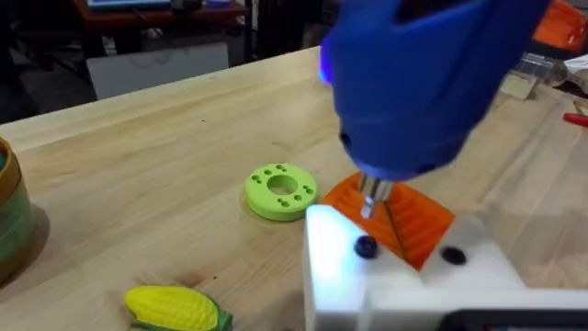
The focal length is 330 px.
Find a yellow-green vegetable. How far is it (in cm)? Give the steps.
Location: (175, 308)
Opposite edges: (126, 308), (219, 308)
Apparent span = 219 - 126 = 93 px
Actual span ≈ 7.8 cm
Distance = focal length * actual span / apparent span = 330 * 7.8 / 93 = 27.7 cm
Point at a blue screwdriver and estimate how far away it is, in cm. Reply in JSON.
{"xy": [423, 83], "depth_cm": 7.0}
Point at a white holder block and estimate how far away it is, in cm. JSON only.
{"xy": [332, 275], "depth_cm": 10.5}
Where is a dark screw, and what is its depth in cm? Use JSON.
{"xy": [365, 247], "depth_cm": 11.2}
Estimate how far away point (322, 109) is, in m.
0.615
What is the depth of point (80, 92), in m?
2.162
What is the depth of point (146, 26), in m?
1.333
